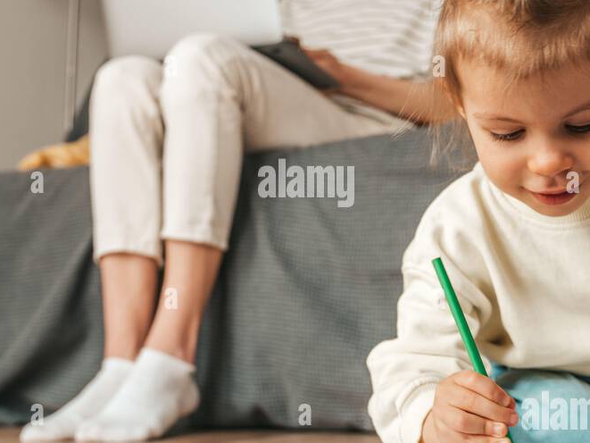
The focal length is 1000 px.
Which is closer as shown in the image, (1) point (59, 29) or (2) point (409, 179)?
(2) point (409, 179)

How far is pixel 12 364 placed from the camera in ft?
5.02

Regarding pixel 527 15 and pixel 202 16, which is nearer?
pixel 527 15

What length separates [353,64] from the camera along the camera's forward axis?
70.7 inches

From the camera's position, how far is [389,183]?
51.3 inches

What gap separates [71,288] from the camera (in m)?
1.52

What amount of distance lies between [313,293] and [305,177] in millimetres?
165

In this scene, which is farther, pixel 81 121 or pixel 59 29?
pixel 59 29

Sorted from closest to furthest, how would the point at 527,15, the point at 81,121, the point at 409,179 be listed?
the point at 527,15, the point at 409,179, the point at 81,121

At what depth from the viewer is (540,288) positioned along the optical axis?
2.76 feet

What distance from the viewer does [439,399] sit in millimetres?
720

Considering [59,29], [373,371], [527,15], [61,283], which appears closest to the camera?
[527,15]

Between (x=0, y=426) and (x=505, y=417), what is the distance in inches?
43.3

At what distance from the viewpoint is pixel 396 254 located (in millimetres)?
1284

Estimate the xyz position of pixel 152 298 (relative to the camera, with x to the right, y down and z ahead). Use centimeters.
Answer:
(-19, 10, 136)

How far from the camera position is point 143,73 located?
1.41 metres

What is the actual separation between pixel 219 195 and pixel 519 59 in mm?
687

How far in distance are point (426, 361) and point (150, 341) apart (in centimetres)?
56

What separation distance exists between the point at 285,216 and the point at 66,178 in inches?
16.0

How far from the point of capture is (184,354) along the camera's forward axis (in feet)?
4.24

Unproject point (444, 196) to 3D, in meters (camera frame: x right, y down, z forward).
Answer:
(0.13, -0.02, 0.87)

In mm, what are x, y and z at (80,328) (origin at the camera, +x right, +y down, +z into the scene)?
(-328, 164, 1537)

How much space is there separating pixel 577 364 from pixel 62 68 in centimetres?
220
